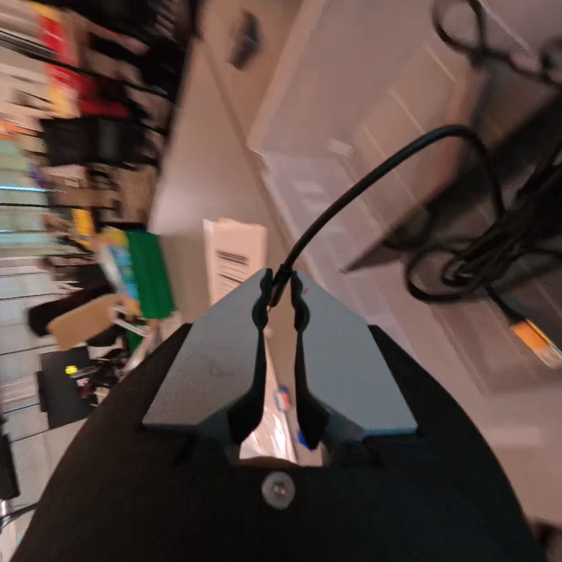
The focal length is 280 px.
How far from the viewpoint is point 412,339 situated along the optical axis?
0.25 m

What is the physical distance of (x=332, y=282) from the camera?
0.21 meters

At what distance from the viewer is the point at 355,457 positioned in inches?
2.19

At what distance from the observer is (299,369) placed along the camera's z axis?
0.251 feet

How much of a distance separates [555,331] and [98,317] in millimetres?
1315

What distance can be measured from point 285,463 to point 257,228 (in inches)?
14.55

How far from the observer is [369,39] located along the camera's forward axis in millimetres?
214

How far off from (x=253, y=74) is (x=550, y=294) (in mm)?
440

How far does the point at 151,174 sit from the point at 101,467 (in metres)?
4.02

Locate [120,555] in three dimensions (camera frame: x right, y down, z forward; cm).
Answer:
(-2.5, 4.2, 4.0)

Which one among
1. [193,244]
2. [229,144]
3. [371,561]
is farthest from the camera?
[193,244]

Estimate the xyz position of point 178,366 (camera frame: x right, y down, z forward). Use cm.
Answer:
(-3.0, 2.5, 7.8)

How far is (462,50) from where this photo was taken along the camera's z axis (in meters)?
0.21

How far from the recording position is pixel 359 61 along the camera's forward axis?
225 millimetres

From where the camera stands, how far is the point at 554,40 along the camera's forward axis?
0.18 m

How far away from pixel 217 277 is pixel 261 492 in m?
0.57

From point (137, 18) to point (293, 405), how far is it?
2221 millimetres

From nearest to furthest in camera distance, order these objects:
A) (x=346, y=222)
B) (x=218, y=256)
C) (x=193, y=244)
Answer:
1. (x=346, y=222)
2. (x=218, y=256)
3. (x=193, y=244)

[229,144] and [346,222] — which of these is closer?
[346,222]

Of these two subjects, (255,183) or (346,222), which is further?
(255,183)

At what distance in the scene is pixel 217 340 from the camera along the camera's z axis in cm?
8.8

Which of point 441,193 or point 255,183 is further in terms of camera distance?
point 255,183

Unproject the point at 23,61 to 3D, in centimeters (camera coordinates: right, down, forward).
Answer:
(-442.6, -373.9, 499.2)
